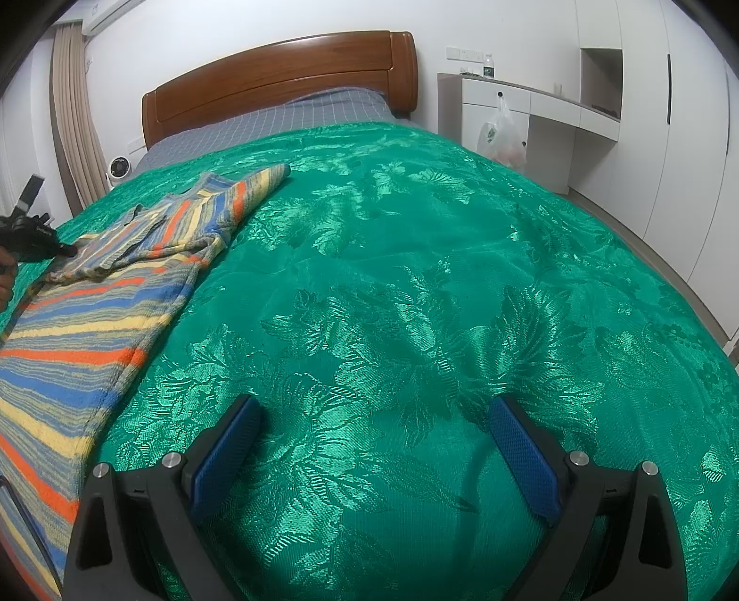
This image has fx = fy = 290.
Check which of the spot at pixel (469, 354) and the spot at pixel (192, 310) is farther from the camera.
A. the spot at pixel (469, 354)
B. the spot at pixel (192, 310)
B. the spot at pixel (192, 310)

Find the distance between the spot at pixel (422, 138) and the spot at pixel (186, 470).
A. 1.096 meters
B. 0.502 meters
B. 0.502 meters

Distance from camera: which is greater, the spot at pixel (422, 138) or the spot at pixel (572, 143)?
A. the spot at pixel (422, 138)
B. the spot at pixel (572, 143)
B. the spot at pixel (572, 143)

